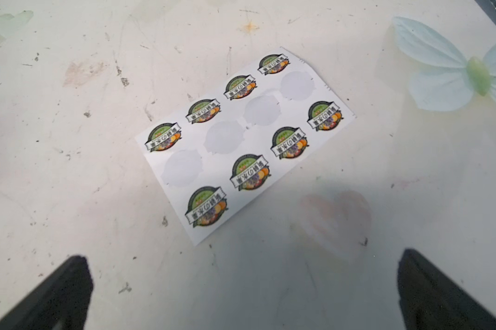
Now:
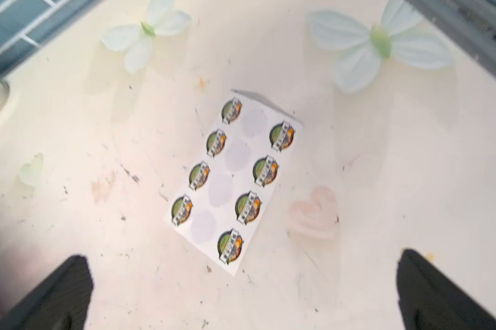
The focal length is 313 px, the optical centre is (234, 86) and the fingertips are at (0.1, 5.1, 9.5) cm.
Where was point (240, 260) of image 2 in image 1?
[212, 230]
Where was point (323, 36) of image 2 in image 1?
[408, 43]
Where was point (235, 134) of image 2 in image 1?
[268, 87]
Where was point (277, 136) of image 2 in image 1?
[319, 113]
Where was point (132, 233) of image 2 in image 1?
[89, 135]
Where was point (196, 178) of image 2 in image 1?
[198, 112]
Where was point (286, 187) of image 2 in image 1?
[310, 172]
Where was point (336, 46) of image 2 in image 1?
[421, 59]
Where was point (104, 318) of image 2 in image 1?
out of view
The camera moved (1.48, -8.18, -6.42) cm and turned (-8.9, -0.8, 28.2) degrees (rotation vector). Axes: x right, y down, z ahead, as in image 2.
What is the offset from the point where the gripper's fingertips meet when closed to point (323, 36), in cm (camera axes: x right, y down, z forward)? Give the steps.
Match in image 1: (408, 43)
Lens distortion: small
Corrected for the turn = (408, 43) rotated by (8.9, 0.8, -28.2) degrees = (368, -91)
Shift in y = -91 - 36 = -127 px
Pixels from centre = -91 - 86 = -177 px
Depth = (focal length * move down - pixels from centre * move ahead) / shift = (313 * (-8.18) - (-177) * (-6.42)) / (-127) = (-2560.34 - 1136.34) / (-127) = -3696.68 / (-127) = 29.1 cm
Right of the camera ~ 8.3 cm
Down from the camera ~ -4.4 cm
Offset = (right, down, depth) - fingertips = (8.3, -4.4, 29.1) - (0.1, 5.1, 9.5) = (8.2, -9.5, 19.6) cm
Between the fingers? no
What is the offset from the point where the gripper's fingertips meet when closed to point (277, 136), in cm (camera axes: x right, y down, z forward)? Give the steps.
Match in image 1: (319, 113)
Lens distortion: small
Corrected for the turn = (319, 113) rotated by (8.9, 0.8, -28.2) degrees = (315, 21)
Shift in y = 21 - 136 = -115 px
Pixels from centre = 21 - 86 = -65 px
Depth = (focal length * move down - pixels from centre * move ahead) / shift = (313 * (-8.18) - (-65) * (-6.42)) / (-115) = (-2560.34 - 417.3) / (-115) = -2977.64 / (-115) = 25.9 cm
Right of the camera ~ 3.6 cm
Down from the camera ~ 3.8 cm
Offset = (right, down, depth) - fingertips = (3.6, 3.8, 25.9) - (0.1, 5.1, 9.5) = (3.5, -1.3, 16.4) cm
Between the fingers? no
